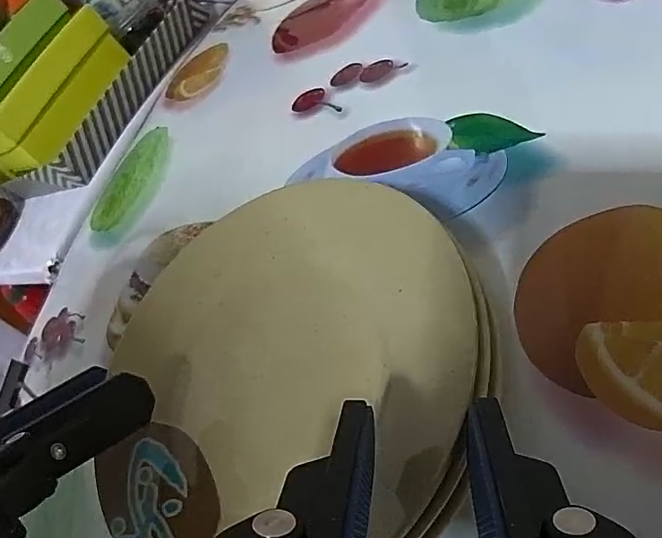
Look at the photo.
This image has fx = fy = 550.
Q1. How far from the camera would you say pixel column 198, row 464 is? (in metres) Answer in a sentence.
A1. The picture puts pixel column 198, row 464 at a depth of 0.168m.

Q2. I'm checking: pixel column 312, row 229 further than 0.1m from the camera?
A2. Yes.

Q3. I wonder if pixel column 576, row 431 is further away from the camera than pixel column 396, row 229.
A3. No.

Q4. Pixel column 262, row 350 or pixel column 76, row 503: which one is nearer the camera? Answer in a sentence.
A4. The nearer to the camera, of pixel column 262, row 350 and pixel column 76, row 503, is pixel column 262, row 350.

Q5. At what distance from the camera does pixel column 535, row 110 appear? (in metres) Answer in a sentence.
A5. The z-distance from the camera to pixel column 535, row 110 is 0.201m.

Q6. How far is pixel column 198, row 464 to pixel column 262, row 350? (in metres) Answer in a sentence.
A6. The direct distance between pixel column 198, row 464 and pixel column 262, row 350 works out to 0.043m.

